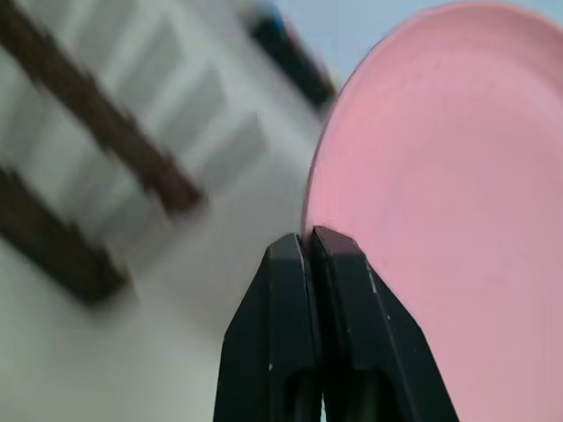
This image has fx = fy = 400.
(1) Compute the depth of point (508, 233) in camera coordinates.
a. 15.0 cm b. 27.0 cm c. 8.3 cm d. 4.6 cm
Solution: a.
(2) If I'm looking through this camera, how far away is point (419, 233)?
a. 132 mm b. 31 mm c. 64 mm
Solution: a.
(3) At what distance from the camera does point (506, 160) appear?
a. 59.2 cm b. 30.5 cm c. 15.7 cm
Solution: c.
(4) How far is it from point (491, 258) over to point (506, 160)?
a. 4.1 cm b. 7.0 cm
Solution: a.
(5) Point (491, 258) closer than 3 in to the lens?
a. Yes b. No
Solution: b.
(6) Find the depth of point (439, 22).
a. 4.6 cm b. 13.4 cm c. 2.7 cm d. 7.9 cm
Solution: b.
